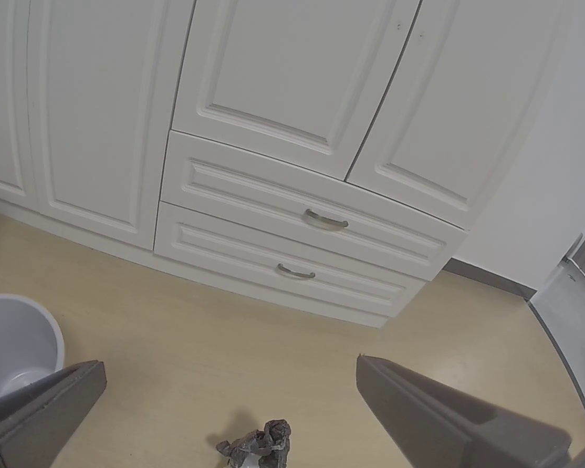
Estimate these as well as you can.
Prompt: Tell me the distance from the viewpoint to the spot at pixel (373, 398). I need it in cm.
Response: 8.9

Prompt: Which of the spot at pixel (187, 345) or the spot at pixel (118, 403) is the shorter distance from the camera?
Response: spot at pixel (118, 403)

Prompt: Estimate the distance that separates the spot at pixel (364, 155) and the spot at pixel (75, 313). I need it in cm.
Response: 78.7

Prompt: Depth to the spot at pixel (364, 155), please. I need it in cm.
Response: 58.6

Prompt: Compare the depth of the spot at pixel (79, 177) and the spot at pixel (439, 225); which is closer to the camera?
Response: spot at pixel (79, 177)

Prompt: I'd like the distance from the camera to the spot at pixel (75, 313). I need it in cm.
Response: 52.6

